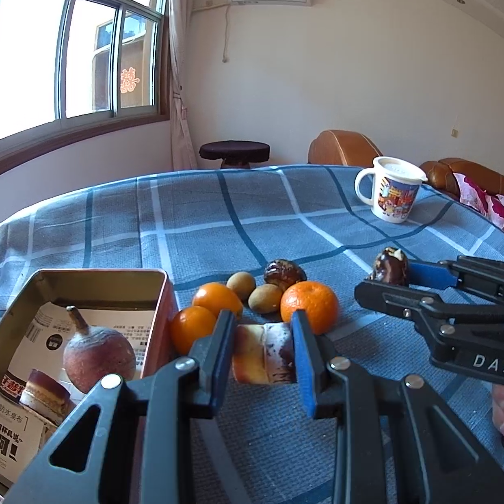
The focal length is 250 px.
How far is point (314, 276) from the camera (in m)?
0.260
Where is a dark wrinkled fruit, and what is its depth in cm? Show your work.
Pixel: (282, 271)
Opposite edges: (266, 282), (298, 265)
Span in pixels = sqrt((298 - 266)**2 + (282 - 265)**2) = 36 px
Physical span ~ 3.2 cm
Depth = focal length * physical span / span in pixels = 250 * 3.2 / 36 = 22.2 cm
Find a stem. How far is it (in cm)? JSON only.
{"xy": [81, 327], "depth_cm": 12.3}
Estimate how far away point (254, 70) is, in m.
1.890
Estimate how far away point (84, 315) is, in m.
0.185
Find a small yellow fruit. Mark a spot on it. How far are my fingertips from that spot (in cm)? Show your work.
Where the fingertips would meet: at (262, 318), depth ~ 13.1 cm
Small yellow fruit: at (264, 301), depth ~ 20.3 cm
Forward = object depth - fingertip depth = 20.3 - 13.1 = 7.2 cm
Right of the fingertips ~ 0.2 cm
Down from the fingertips ~ 0.5 cm
Distance = sqrt(forward**2 + right**2 + down**2) = sqrt(7.2**2 + 0.2**2 + 0.5**2) = 7.2 cm
